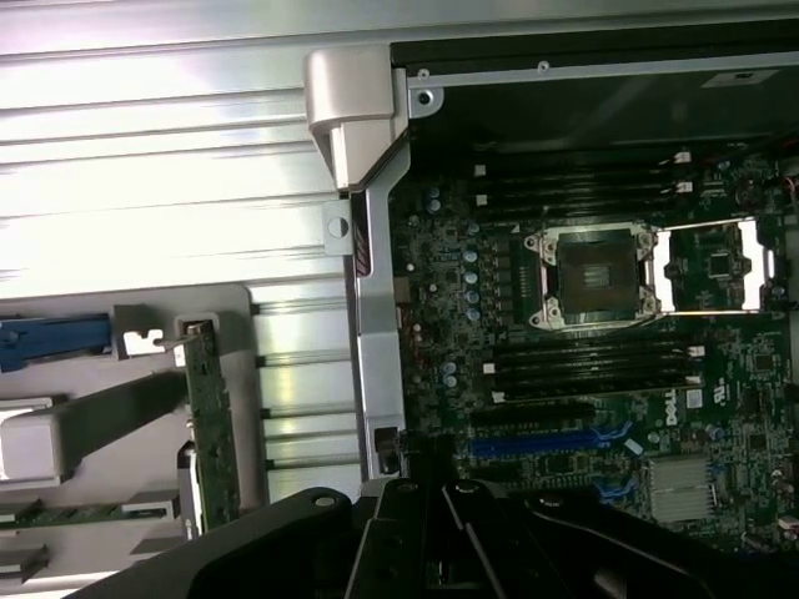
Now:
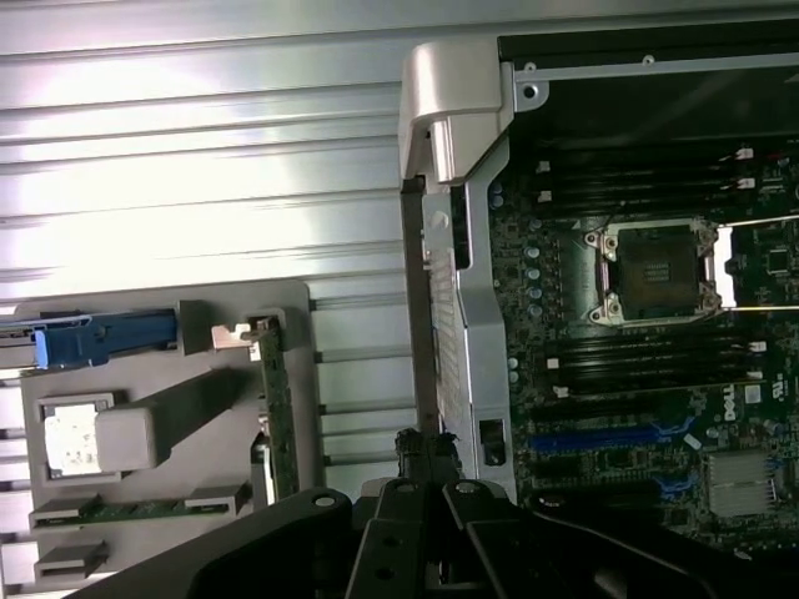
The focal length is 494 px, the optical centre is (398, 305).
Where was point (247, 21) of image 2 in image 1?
[188, 25]
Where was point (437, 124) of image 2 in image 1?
[334, 130]
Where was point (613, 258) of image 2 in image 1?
[552, 262]
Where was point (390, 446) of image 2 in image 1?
[338, 449]
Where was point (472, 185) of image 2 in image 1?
[373, 191]
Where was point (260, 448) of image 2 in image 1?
[188, 453]
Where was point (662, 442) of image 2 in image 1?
[601, 447]
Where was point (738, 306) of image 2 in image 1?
[678, 310]
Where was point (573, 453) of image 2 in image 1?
[513, 458]
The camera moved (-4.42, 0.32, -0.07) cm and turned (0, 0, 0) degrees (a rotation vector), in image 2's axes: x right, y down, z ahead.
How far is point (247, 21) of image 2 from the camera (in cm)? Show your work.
Same point in image 1: (188, 25)
Lens distortion: small
With the camera's turn undone = (188, 25) rotated by (0, 0, 0) degrees = (188, 25)
Parallax in x = 188 - 247 = -59 px
Pixels from centre = 188 - 398 = -210 px
Depth = (focal length * move right - pixels from centre * move ahead) / parallax = (494 * (-4.42) - (-210) * (-0.07)) / (-59) = (-2183.48 - 14.7) / (-59) = -2198.18 / (-59) = 37.3 cm
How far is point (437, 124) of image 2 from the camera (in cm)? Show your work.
Same point in image 1: (334, 130)
Lens distortion: small
With the camera's turn undone = (334, 130) rotated by (0, 0, 0) degrees = (334, 130)
Parallax in x = 334 - 437 = -103 px
Pixels from centre = 334 - 398 = -64 px
Depth = (focal length * move right - pixels from centre * move ahead) / parallax = (494 * (-4.42) - (-64) * (-0.07)) / (-103) = (-2183.48 - 4.48) / (-103) = -2187.96 / (-103) = 21.2 cm
